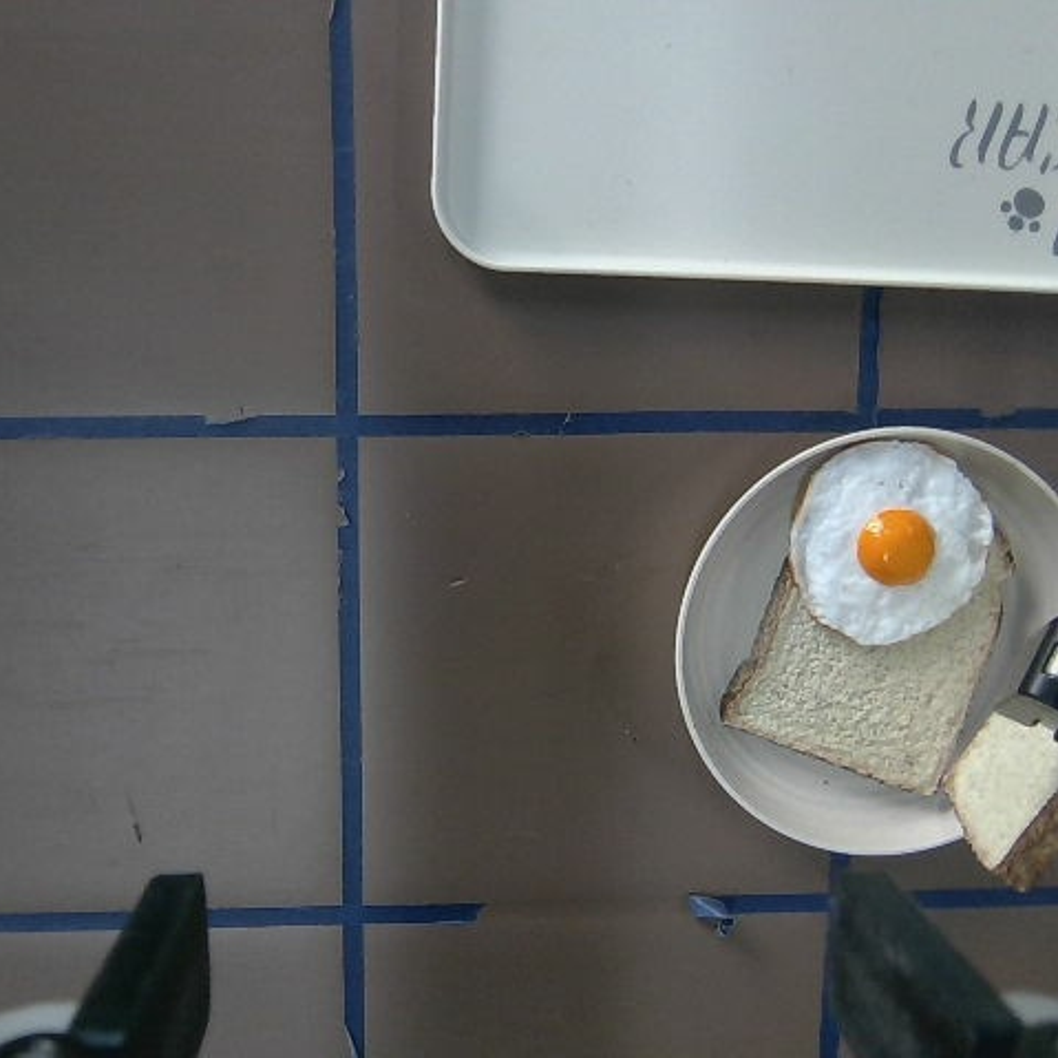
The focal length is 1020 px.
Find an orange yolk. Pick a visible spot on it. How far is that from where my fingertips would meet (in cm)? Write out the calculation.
Where the fingertips would meet: at (509, 899), depth ≈ 16.0 cm
Orange yolk: at (893, 546), depth ≈ 44.4 cm
Forward = object depth − fingertip depth = 44.4 − 16.0 = 28.4 cm
Right of the fingertips ≈ 18.8 cm
Down from the fingertips ≈ -5.1 cm
Straight-line distance = √(forward² + right² + down²) = √(28.4² + 18.8² + (-5.1)²) = 34.4 cm
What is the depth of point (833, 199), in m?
0.46
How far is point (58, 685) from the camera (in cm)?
47.9
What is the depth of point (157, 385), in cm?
46.2
